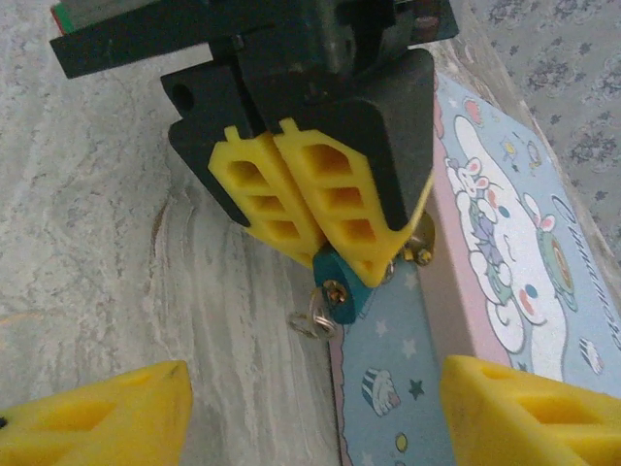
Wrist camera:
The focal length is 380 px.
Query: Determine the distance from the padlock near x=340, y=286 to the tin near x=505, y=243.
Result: 3.0in
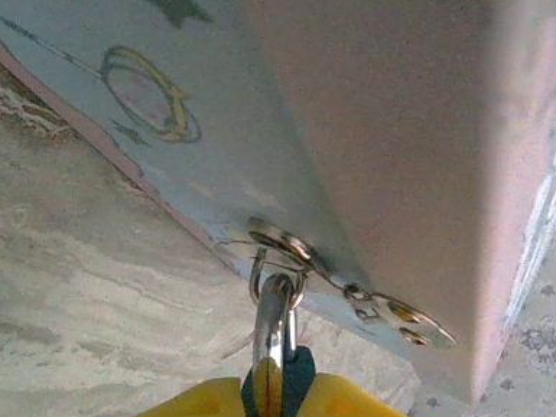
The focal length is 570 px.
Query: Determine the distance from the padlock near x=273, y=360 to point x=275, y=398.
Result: 0.2in
